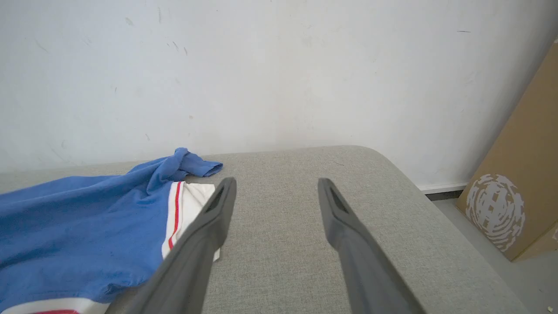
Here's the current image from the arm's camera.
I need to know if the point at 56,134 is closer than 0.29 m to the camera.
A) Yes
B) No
B
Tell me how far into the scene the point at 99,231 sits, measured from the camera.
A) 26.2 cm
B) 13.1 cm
A
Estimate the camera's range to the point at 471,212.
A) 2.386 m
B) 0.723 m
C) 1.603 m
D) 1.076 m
B
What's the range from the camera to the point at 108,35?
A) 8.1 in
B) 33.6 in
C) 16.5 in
C
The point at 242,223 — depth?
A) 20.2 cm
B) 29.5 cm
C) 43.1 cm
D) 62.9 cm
B
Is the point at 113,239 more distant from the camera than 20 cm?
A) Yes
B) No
A
